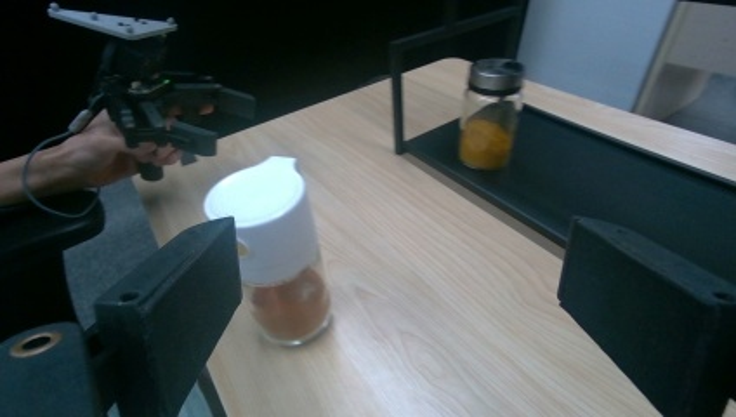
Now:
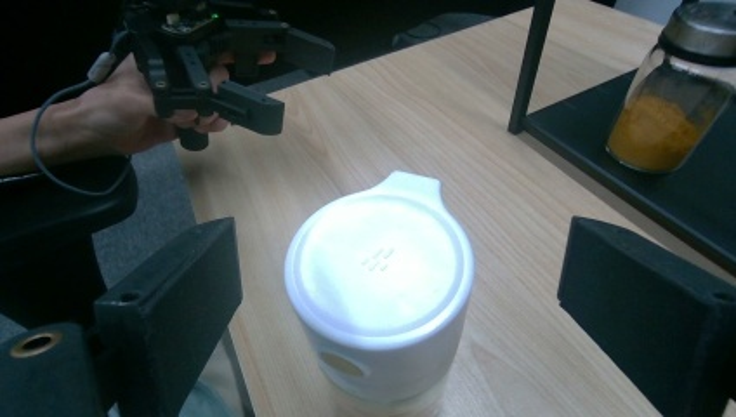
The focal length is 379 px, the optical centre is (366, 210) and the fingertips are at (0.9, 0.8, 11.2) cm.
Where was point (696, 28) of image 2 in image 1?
[482, 75]
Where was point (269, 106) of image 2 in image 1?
[207, 136]
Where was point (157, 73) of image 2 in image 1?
[127, 119]
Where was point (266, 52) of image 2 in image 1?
[205, 105]
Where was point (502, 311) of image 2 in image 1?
[378, 266]
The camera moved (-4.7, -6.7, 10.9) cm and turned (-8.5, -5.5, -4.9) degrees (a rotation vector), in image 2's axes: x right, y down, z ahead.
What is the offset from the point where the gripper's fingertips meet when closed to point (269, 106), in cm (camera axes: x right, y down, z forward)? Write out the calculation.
Same point in image 1: (207, 136)
Lens distortion: small
With the camera's turn undone = (207, 136) rotated by (8.5, 5.5, 4.9) degrees = (252, 67)
Disparity in y = 67 - 106 = -39 px
Pixels from centre = 67 - 210 = -143 px
Depth = (focal length × move down - pixels from centre × move ahead) / disparity = (379 × (-6.7) - (-143) × 10.9) / (-39) = (-2539.3 - (-1558.7)) / (-39) = -980.6 / (-39) = 25.1 cm
Right of the camera = (x - centre x) × depth / focal length = (269 - 366) × 25.1 / 379 = -6.4 cm
Down from the camera = (y - centre y) × depth / focal length = (106 - 210) × 25.1 / 379 = -6.9 cm
Offset = (right, down, depth) - fingertips = (-6.4, -6.9, 25.1) - (0.9, 0.8, 11.2) = (-7.3, -7.7, 13.9) cm
Is that point where the fingertips would close? no
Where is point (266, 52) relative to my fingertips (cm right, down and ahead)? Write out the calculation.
Same point in image 1: (205, 105)
Lens distortion: small, but there's too little parallax to triangulate reliably
Depth ≈ 29.1 cm
Right of the camera = (x - centre x) × depth / focal length = (266 - 366) × 29.1 / 379 = -7.7 cm
Down from the camera = (y - centre y) × depth / focal length = (52 - 210) × 29.1 / 379 = -12.1 cm
Offset = (right, down, depth) - fingertips = (-7.7, -12.1, 29.1) - (0.9, 0.8, 11.2) = (-8.6, -12.9, 17.9) cm
Is that point where the fingertips would close? no
